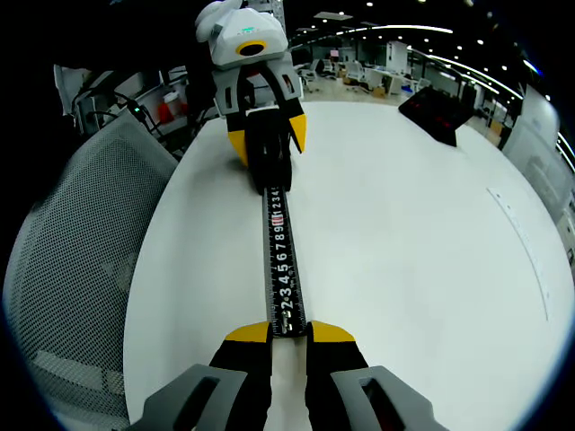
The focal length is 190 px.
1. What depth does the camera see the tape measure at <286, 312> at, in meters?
I'd estimate 0.122 m.
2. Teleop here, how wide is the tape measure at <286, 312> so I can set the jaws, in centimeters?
About 2.6 cm, judging by the image.
